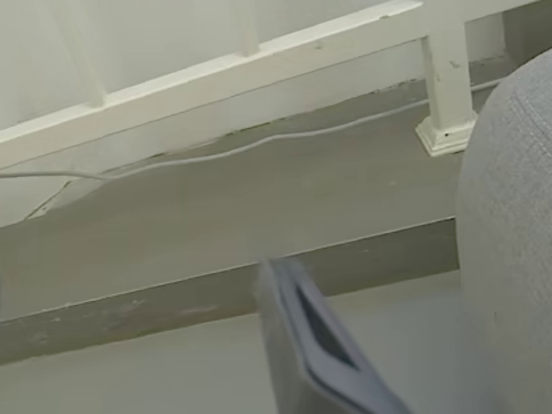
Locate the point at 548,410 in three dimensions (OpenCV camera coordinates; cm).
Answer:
(14.0, 10.8, 38.5)

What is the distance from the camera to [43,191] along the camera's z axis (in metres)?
1.07

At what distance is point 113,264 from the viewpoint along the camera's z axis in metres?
0.84

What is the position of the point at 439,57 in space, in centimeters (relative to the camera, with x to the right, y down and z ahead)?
(17.6, -16.6, 80.4)

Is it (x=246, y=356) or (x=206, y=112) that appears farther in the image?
(x=206, y=112)

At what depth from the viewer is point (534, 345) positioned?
393 mm

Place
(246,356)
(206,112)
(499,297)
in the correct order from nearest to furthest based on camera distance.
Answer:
(499,297), (246,356), (206,112)

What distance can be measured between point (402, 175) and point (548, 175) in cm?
44.7

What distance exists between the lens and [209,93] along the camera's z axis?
78.6 centimetres

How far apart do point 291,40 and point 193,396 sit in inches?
16.51

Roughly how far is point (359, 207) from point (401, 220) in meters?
0.05

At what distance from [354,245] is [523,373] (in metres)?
0.36

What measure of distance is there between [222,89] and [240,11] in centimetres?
9.0

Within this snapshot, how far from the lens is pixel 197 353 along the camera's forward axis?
0.77 meters

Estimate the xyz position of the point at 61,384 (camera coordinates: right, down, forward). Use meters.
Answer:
(-0.262, 0.224, 0.773)

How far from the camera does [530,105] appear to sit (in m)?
0.44

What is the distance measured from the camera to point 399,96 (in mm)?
1003

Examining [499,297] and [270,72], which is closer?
[499,297]

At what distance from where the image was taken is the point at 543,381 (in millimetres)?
389

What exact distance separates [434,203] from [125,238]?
0.39 meters

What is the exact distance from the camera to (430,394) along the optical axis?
26.08 inches

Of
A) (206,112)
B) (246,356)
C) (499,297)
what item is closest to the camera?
(499,297)
